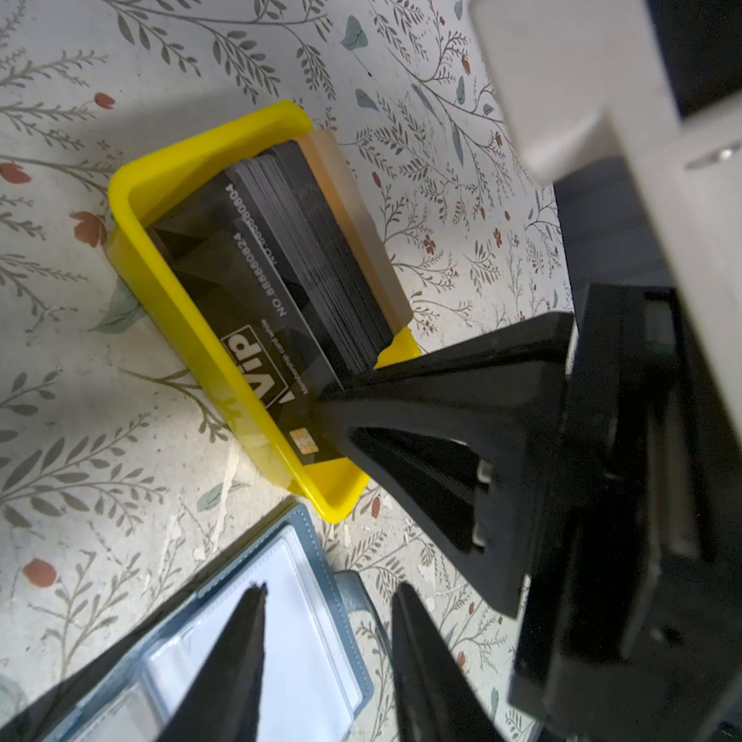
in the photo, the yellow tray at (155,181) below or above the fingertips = above
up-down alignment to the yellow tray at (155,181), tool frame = 8 centimeters up
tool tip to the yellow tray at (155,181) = 12 centimeters
